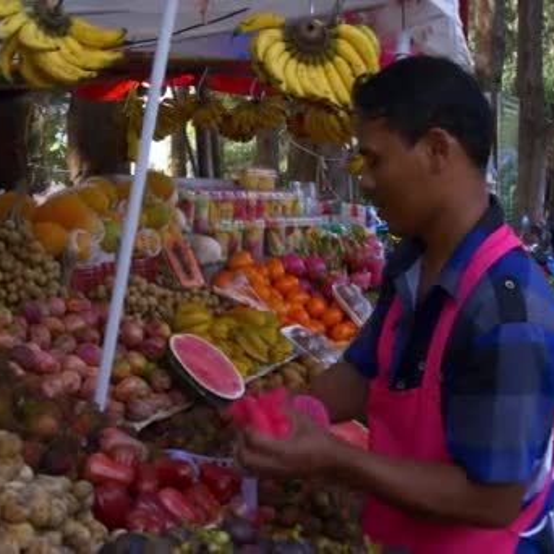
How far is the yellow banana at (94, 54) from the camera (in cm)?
394.3
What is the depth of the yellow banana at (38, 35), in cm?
373.8
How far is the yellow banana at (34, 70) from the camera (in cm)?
393.9
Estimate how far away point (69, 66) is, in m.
3.861
